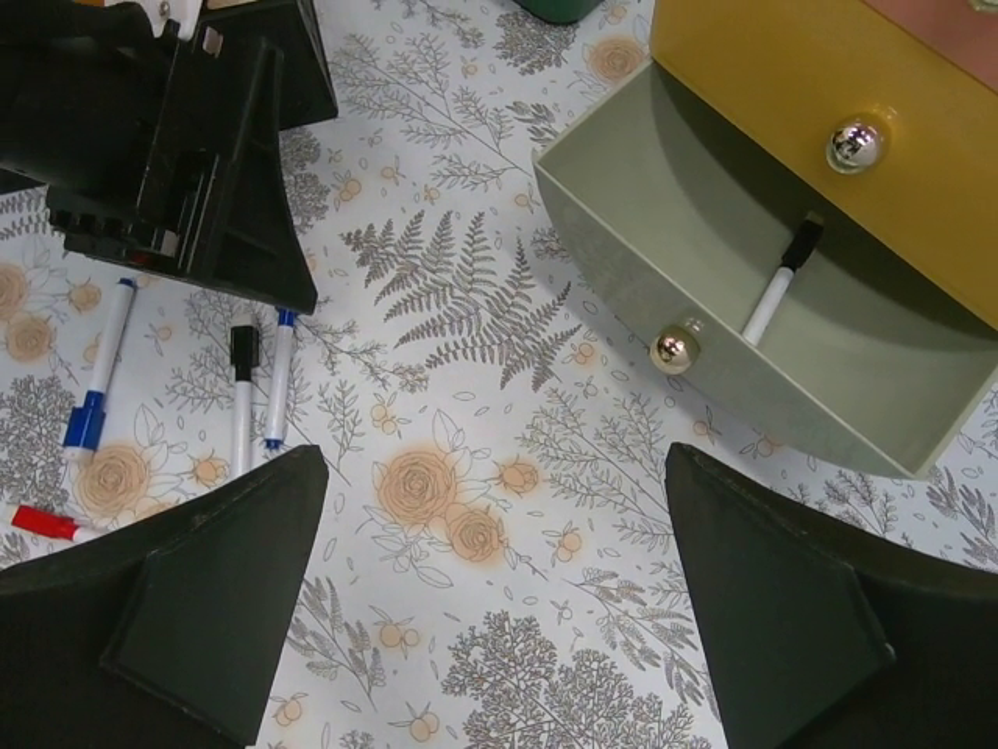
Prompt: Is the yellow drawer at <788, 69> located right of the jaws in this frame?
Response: yes

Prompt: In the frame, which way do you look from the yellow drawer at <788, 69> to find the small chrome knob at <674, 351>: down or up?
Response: down

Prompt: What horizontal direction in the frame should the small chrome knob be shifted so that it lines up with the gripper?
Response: left

